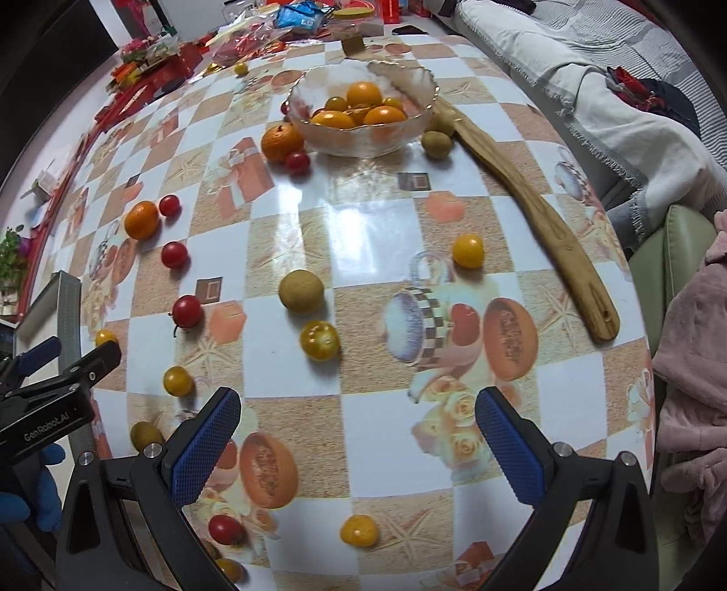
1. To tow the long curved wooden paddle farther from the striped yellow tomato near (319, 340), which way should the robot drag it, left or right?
Right
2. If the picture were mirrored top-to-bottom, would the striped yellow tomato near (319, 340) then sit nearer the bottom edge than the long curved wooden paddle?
No
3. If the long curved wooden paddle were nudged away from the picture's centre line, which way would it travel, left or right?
Right
